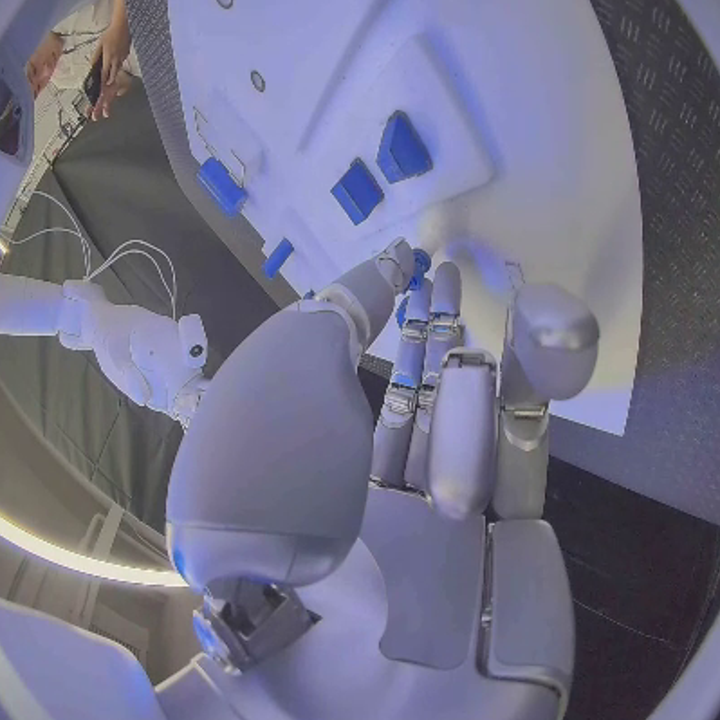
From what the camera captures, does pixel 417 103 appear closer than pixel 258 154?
Yes

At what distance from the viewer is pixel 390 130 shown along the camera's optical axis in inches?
3.12

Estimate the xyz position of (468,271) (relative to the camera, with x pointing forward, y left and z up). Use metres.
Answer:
(0.130, -0.063, 0.040)

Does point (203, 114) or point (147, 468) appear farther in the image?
point (147, 468)

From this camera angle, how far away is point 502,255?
10.6cm

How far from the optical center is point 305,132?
11.8 centimetres

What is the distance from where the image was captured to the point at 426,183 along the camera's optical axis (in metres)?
0.098

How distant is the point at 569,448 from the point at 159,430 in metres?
1.357

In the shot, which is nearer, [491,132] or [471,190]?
[491,132]

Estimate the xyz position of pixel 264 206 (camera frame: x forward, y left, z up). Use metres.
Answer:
(0.243, 0.109, 0.139)

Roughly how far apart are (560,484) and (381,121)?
0.752 metres

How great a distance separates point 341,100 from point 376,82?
0.082 ft

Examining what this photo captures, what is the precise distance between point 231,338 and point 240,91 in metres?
1.125

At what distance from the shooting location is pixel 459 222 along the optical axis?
110 millimetres

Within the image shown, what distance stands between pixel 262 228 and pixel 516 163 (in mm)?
303

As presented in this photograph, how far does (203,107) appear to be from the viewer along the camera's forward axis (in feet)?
0.439

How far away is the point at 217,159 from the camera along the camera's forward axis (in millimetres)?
203

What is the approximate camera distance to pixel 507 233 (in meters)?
0.095

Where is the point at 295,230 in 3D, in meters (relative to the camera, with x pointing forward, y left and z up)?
(0.225, 0.065, 0.103)

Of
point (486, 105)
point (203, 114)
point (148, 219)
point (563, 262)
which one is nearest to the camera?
point (486, 105)

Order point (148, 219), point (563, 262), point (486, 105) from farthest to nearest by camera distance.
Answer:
point (148, 219), point (563, 262), point (486, 105)

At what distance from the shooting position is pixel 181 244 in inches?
36.74

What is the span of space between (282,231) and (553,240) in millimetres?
252
